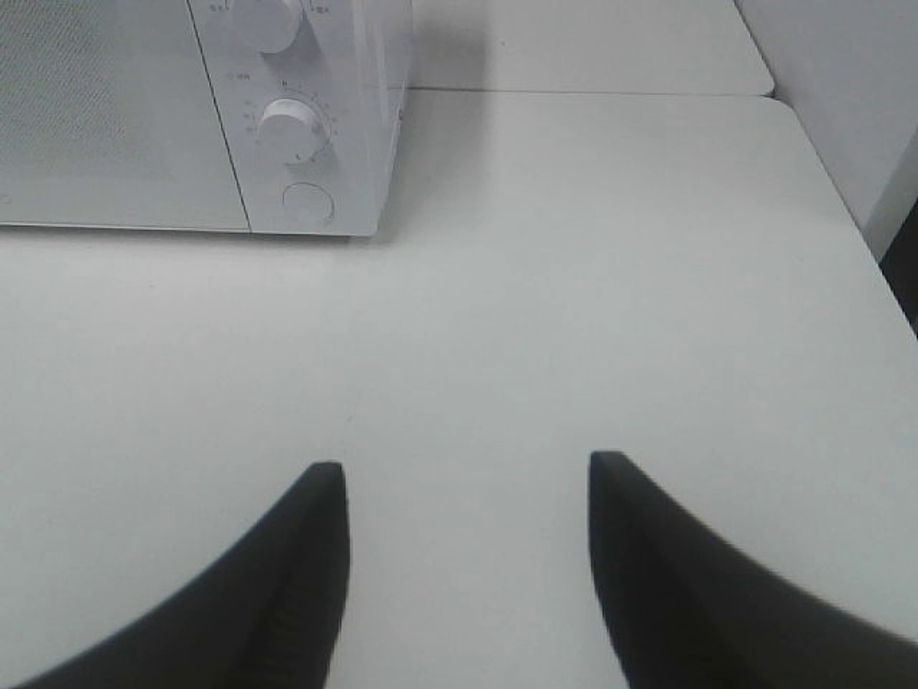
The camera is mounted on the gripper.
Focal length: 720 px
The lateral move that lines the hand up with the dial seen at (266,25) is 99 millimetres to the left.
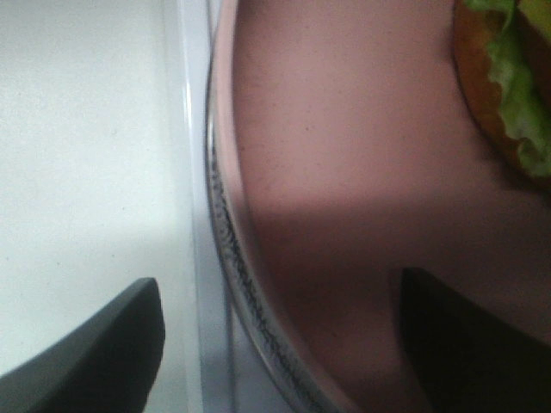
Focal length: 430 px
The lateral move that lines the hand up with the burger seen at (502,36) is 58 millimetres to the right.
